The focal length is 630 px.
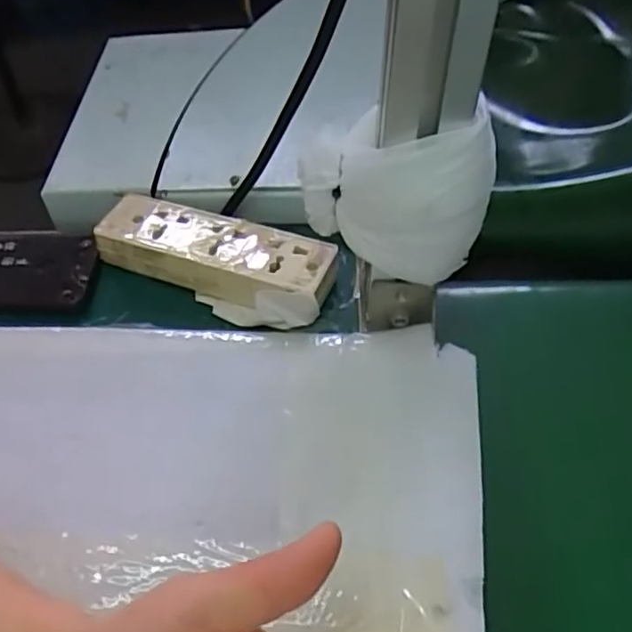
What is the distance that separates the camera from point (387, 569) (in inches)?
12.48

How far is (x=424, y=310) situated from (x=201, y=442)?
15.7cm

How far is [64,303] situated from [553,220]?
363 mm

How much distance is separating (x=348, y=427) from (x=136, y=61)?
0.446 metres

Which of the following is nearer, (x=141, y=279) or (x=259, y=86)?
(x=141, y=279)

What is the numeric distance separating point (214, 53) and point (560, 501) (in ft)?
1.603

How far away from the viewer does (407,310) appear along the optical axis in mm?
402

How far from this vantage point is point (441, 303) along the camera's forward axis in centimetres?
50.1

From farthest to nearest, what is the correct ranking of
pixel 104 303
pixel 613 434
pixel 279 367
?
pixel 613 434, pixel 104 303, pixel 279 367

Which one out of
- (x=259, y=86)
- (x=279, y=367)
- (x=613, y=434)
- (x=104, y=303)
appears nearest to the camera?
(x=279, y=367)

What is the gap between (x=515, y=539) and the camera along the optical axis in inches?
21.24

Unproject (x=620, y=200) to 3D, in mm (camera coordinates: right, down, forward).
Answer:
(222, -85, 509)

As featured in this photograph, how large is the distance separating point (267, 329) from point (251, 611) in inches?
8.92

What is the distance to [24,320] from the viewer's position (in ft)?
1.366

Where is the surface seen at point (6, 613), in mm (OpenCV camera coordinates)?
(-127, 122, 242)

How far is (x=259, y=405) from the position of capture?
37.3 centimetres

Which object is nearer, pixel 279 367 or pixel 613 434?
pixel 279 367

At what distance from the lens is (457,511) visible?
0.332 metres

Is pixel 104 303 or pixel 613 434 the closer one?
pixel 104 303

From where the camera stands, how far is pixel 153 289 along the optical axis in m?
0.450

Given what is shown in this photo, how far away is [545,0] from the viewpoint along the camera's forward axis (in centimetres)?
73.9

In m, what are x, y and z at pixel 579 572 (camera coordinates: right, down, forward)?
(0.201, 0.200, 0.524)

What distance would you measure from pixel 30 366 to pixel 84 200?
14.5cm
